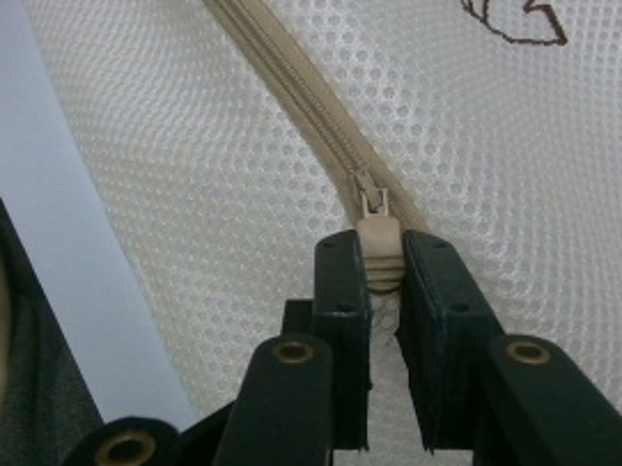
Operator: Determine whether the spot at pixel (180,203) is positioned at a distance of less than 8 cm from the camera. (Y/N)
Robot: N
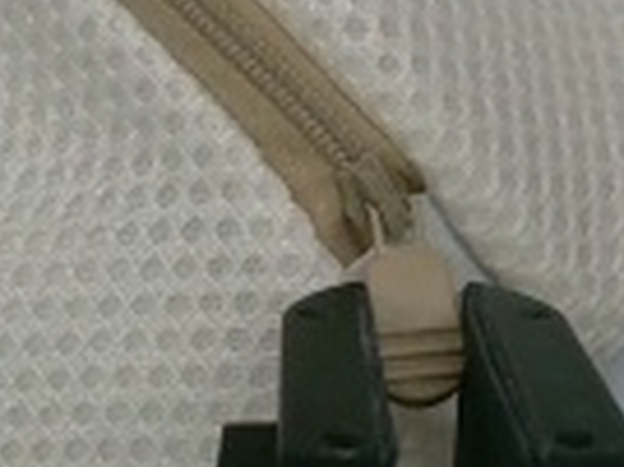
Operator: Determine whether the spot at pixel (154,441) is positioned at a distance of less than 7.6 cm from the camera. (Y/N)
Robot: N
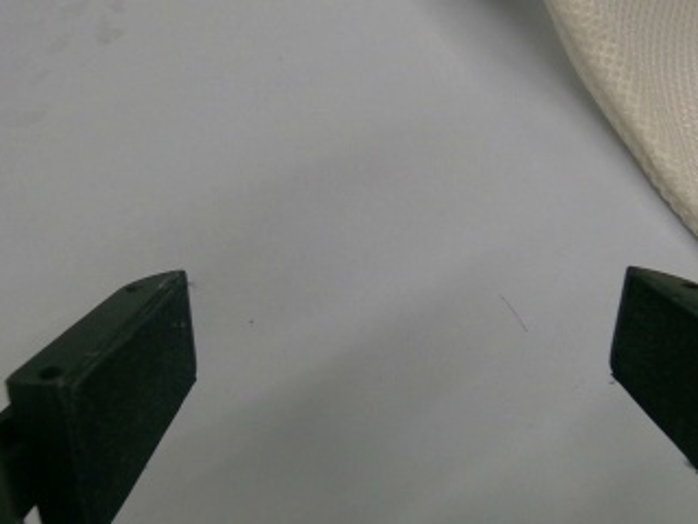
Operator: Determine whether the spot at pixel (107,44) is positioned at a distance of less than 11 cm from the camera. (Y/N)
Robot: N
